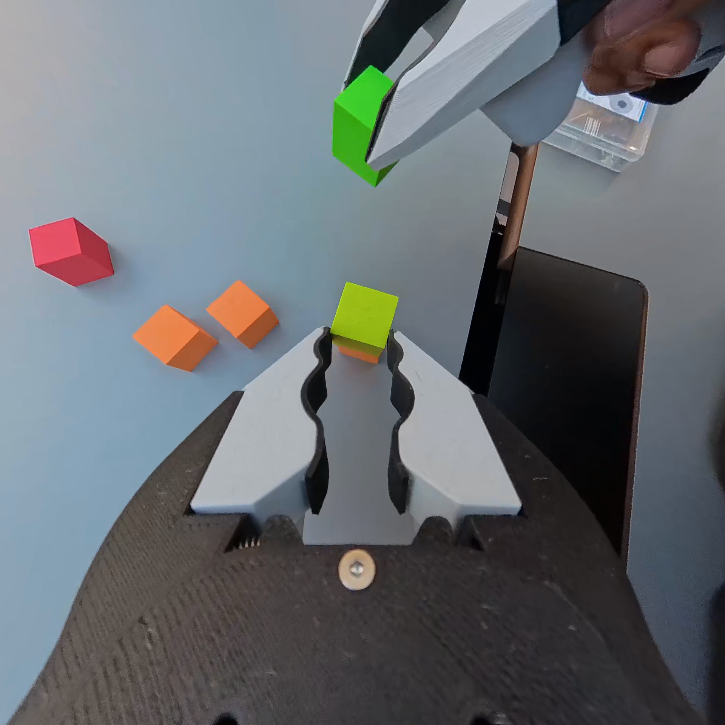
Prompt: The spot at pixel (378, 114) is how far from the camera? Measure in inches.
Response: I'd say 4.3in.

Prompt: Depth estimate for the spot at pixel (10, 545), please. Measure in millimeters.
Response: Looks like 161mm.

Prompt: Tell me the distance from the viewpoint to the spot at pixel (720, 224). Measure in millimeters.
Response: The camera is 229mm from the spot at pixel (720, 224).

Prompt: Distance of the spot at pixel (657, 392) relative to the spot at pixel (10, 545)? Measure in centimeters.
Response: Somewhere around 38.9cm.

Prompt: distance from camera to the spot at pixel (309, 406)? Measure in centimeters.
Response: Maybe 9.2cm.

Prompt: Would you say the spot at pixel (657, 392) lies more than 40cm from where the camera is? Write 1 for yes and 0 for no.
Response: 0

